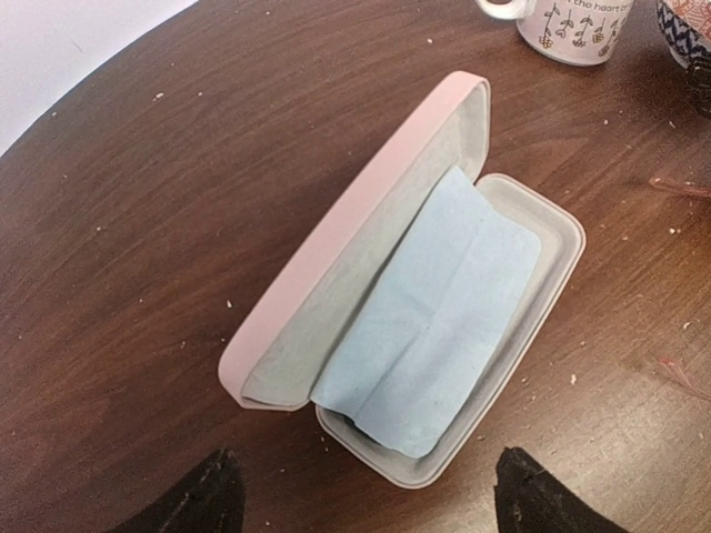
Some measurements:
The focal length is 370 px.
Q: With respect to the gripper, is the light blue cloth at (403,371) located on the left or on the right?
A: Right.
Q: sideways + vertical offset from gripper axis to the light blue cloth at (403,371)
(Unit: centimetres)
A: Aligning the claw with the light blue cloth at (403,371) in gripper coordinates takes 1.6 cm right and 2.3 cm down.
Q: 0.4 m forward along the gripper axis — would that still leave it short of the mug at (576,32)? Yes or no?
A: no
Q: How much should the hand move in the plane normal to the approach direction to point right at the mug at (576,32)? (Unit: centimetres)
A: Aligning the claw with the mug at (576,32) in the end effector's frame takes 14.9 cm right and 16.5 cm up.
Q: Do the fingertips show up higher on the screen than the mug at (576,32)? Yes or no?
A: No.
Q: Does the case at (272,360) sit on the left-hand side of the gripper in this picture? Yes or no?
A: yes
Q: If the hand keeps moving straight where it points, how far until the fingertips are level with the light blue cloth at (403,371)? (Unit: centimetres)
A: The light blue cloth at (403,371) is 7.4 cm ahead.
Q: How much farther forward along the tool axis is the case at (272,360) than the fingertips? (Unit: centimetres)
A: 3.4 cm more.
